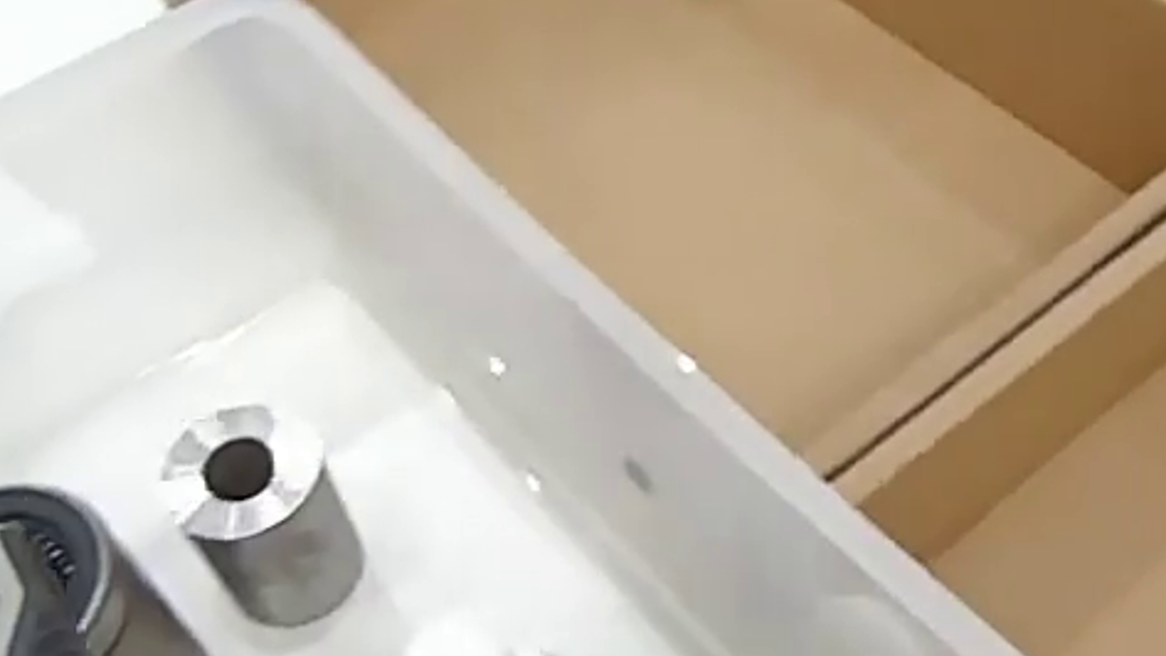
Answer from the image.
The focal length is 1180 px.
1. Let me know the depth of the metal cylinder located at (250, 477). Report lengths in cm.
Approx. 28.9 cm.
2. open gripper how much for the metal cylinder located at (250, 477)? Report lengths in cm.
Approx. 3.3 cm.
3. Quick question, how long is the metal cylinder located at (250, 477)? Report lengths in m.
Approx. 0.059 m.
